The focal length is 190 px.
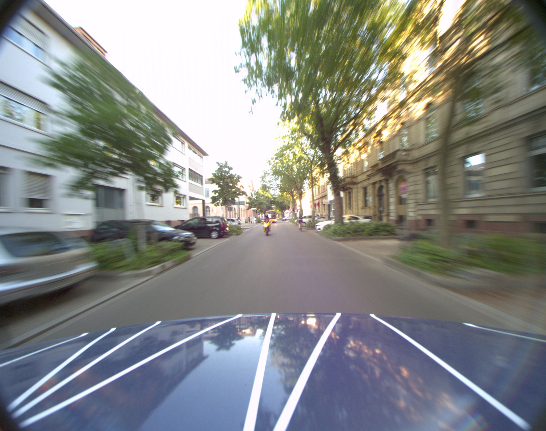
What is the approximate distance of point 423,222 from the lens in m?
12.5

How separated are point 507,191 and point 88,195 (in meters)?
15.6

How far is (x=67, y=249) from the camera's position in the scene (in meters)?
3.87

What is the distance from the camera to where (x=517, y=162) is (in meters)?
7.61

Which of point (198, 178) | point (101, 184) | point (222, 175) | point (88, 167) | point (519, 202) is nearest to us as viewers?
point (88, 167)

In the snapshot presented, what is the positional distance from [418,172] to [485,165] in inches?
161

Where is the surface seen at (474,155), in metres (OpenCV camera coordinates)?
(9.66, -2.99, 9.25)

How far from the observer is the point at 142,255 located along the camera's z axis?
19.7 feet

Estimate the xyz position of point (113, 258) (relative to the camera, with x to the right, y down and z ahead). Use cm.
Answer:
(-471, 120, 562)

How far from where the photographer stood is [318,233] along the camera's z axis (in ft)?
52.1

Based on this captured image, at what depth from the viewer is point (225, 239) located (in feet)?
47.5

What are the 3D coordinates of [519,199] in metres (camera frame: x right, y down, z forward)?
(9.64, -0.72, 7.52)

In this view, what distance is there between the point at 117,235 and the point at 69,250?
17.0ft

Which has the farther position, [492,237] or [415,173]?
[415,173]

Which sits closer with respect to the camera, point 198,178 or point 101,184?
point 101,184

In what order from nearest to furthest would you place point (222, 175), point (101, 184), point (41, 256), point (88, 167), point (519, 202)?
point (41, 256) < point (88, 167) < point (101, 184) < point (519, 202) < point (222, 175)

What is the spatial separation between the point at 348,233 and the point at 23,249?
1197 centimetres

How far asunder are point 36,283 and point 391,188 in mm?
18613

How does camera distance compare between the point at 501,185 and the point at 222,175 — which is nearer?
the point at 501,185

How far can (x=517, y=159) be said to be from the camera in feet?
25.0

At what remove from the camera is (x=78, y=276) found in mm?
3798

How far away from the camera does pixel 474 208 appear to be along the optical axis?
927cm

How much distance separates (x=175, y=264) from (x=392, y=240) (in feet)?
34.6
